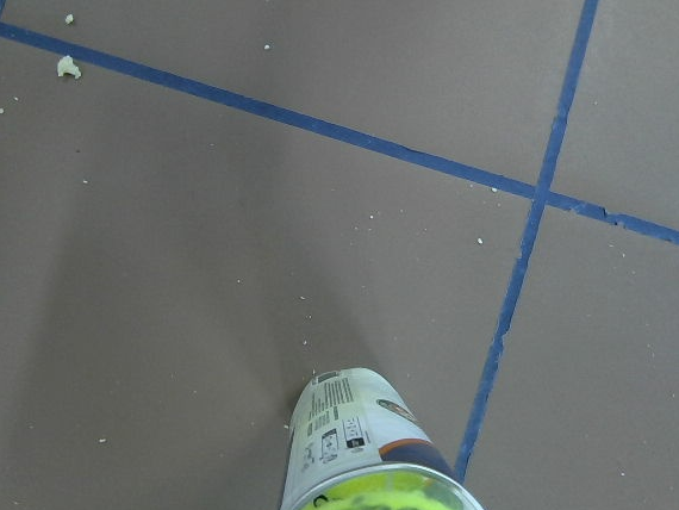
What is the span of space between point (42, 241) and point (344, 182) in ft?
0.690

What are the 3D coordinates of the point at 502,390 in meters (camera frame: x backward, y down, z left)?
(-0.385, 0.094, -0.114)

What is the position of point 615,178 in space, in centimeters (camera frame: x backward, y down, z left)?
(-39.3, -5.5, -19.6)

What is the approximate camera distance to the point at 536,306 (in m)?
0.388

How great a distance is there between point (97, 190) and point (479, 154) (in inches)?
10.46

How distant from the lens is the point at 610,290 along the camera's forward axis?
0.390 m

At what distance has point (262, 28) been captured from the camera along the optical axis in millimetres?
386

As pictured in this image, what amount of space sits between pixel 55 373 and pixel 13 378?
0.092ft

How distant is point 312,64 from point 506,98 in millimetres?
139

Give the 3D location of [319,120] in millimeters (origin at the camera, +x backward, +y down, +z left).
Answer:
(-386, -93, 14)

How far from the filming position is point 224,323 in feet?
1.244

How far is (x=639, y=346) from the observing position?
39.0 centimetres

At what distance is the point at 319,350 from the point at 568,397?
0.584 feet

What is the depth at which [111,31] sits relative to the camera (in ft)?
1.256

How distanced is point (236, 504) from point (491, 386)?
0.633 feet

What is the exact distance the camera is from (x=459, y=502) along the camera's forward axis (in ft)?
0.599

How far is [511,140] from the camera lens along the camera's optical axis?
390 mm

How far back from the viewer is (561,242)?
39.0cm
